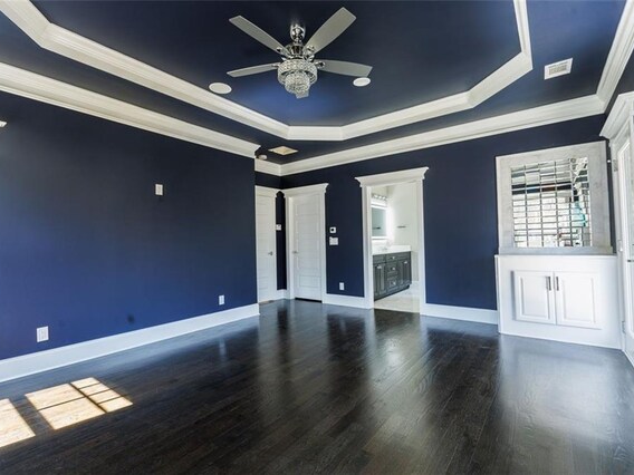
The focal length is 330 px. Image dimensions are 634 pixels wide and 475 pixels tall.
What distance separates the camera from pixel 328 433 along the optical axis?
6.77ft

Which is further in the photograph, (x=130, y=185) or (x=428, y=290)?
(x=428, y=290)

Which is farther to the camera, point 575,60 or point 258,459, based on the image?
point 575,60

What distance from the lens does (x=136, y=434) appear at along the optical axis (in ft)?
6.74

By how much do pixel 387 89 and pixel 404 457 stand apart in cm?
343

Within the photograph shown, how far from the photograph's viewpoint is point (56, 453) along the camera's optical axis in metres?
1.87

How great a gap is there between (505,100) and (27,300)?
534 centimetres

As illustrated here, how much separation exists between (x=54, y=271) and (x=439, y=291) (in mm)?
4742

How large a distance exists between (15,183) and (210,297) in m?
2.49

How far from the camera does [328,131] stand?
5043mm

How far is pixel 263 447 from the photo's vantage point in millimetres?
1925

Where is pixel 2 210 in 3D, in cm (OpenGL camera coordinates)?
(-278, 24, -284)

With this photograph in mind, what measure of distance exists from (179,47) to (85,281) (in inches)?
96.9

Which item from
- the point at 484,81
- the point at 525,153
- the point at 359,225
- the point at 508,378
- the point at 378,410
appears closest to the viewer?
the point at 378,410

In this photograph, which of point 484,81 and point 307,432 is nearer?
point 307,432

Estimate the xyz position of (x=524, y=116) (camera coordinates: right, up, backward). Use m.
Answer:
(2.56, 1.50, -4.26)

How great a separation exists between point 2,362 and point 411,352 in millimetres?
3781

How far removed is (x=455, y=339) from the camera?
3.91 meters

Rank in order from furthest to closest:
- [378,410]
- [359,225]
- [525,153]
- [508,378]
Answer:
[359,225], [525,153], [508,378], [378,410]

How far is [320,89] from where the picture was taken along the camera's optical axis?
3663 mm

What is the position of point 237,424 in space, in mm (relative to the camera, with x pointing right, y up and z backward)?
(-525, -1222, -2167)

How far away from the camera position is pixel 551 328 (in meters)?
3.88

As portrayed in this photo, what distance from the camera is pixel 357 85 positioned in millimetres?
3583
